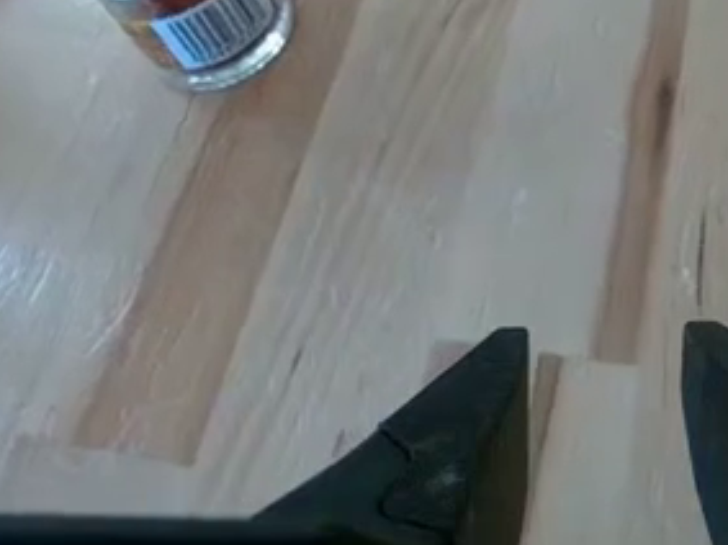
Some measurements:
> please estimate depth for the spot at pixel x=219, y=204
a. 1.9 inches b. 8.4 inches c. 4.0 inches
b.
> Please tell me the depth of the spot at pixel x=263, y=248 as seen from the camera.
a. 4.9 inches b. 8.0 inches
b.
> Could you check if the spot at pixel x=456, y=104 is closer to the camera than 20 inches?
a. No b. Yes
b.
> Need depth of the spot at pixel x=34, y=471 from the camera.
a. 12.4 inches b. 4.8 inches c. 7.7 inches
c.
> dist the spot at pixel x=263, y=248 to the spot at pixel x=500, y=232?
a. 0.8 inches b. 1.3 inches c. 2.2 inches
c.
